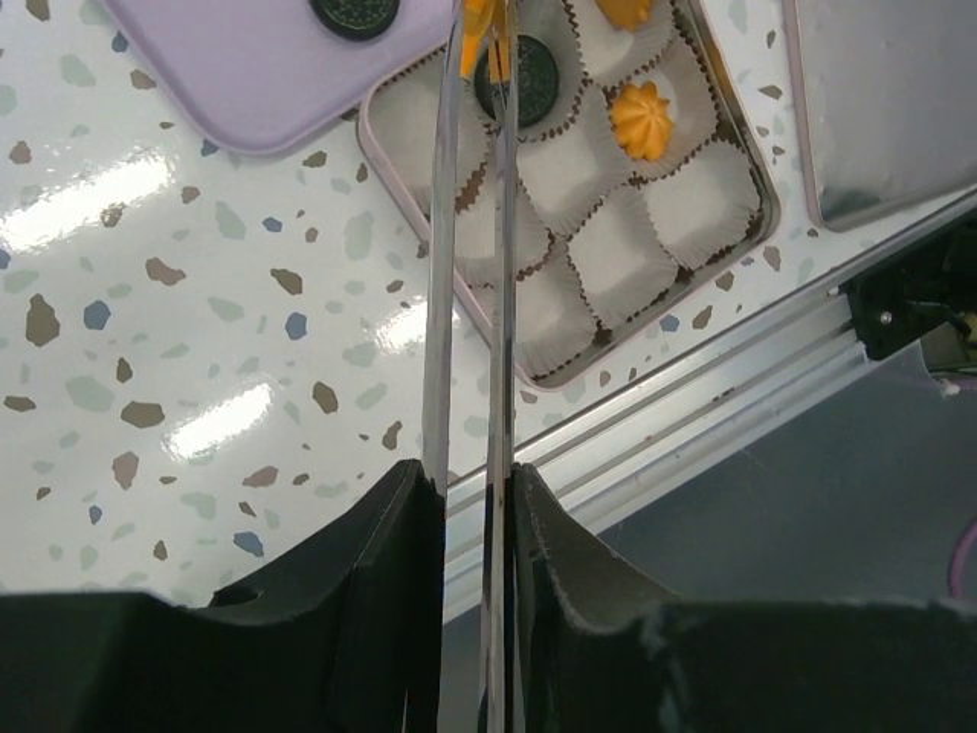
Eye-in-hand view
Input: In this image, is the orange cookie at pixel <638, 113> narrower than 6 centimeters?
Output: Yes
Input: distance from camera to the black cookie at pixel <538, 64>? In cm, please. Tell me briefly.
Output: Approximately 32.0 centimeters.
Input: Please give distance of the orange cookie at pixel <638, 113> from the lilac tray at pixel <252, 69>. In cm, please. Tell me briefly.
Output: Estimated: 20.9 centimeters.
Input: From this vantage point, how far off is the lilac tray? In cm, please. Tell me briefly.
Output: Depth: 29.8 centimeters.
